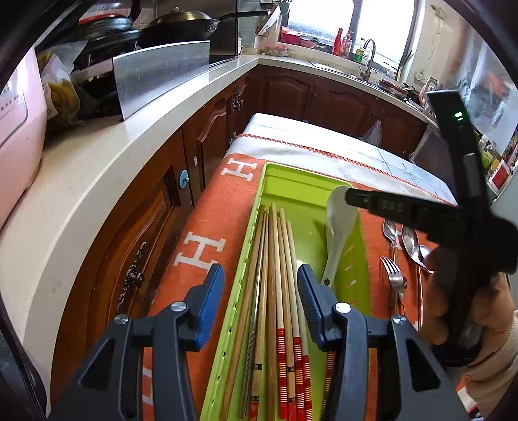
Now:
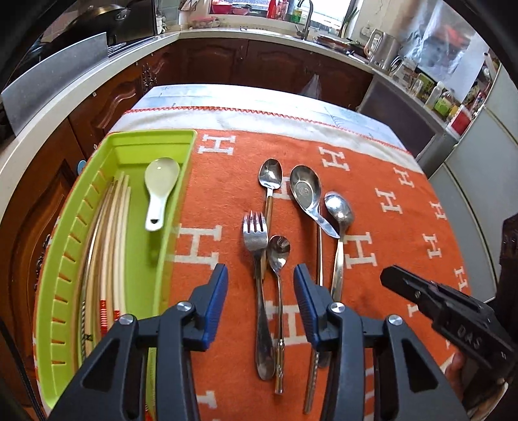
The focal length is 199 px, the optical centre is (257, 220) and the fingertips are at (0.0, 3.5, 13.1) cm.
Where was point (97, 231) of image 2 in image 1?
[263, 260]
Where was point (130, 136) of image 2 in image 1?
[282, 169]
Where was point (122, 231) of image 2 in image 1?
[293, 265]
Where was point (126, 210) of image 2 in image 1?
[292, 245]
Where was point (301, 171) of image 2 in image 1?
[405, 227]
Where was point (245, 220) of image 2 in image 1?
[385, 263]
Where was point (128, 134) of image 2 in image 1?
[280, 166]
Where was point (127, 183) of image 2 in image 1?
[283, 216]
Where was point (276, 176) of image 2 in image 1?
[393, 231]
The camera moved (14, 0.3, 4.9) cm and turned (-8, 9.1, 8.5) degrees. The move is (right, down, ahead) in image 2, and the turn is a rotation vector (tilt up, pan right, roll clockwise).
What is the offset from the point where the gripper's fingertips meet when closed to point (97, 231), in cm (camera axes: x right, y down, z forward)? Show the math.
Same point in image 1: (263, 260)
Lens distortion: too large to triangulate
Depth by eye: about 15.3 cm
Right of the camera: about -16.1 cm
Down from the camera: about 1.2 cm
Offset = (right, down, depth) - fingertips = (-16.1, 1.2, 15.3) - (0.0, 3.5, 13.1) = (-16.1, -2.3, 2.2) cm
If I closed now, would that point be between the fingertips? no
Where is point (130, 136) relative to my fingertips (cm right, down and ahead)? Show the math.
Same point in image 1: (282, 169)
Lens distortion: too large to triangulate
Depth by eye: about 18.4 cm
Right of the camera: about -14.9 cm
Down from the camera: about -9.8 cm
Offset = (right, down, depth) - fingertips = (-14.9, -9.8, 18.4) - (0.0, 3.5, 13.1) = (-14.9, -13.3, 5.3) cm
If I closed now, would that point be between the fingertips? no
